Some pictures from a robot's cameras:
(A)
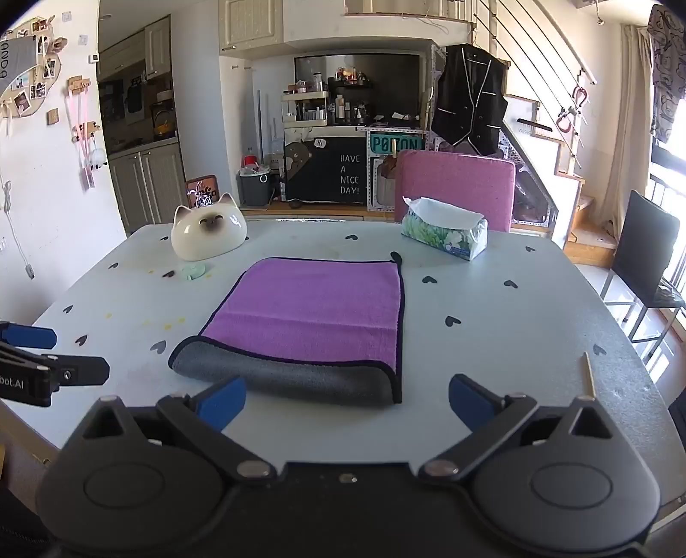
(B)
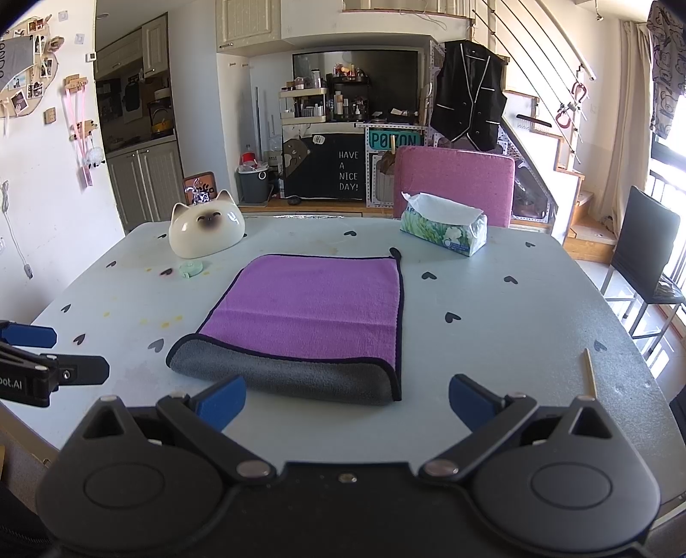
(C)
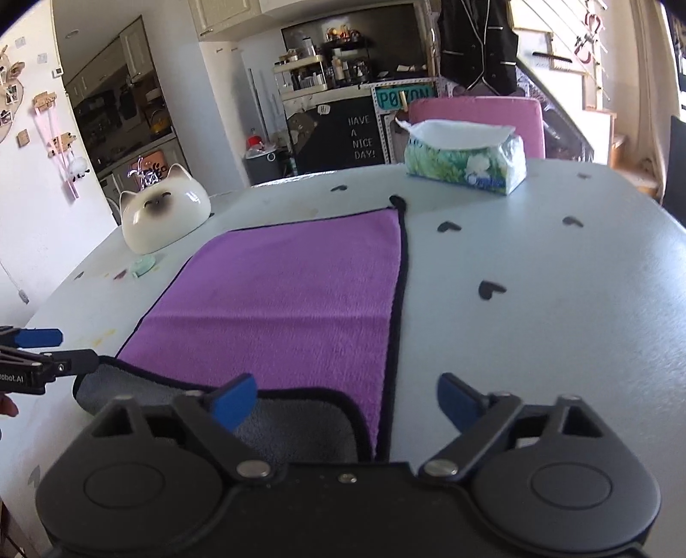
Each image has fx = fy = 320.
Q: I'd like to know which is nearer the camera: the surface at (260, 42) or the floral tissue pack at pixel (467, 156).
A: the floral tissue pack at pixel (467, 156)
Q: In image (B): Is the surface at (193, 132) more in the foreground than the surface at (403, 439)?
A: nope
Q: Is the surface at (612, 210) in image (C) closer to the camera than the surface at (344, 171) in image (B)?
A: yep
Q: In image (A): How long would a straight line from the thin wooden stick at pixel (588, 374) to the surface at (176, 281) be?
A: 734 millimetres
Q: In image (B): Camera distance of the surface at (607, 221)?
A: 2150 millimetres
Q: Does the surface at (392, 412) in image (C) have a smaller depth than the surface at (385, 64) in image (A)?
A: yep
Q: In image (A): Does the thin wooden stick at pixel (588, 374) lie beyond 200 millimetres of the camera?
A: yep
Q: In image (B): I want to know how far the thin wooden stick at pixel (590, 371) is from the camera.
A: 344 millimetres
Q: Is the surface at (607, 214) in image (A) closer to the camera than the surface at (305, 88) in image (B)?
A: nope
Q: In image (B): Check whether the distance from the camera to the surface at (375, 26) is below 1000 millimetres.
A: nope
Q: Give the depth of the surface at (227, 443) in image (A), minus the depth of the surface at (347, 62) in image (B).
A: -1868 millimetres
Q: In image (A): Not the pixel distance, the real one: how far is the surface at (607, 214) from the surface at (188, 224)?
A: 3182 millimetres
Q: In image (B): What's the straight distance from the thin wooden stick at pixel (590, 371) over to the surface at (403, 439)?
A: 286 millimetres
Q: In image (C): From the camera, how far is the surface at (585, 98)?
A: 1267 millimetres
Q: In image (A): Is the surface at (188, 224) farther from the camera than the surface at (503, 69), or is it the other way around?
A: the surface at (503, 69)
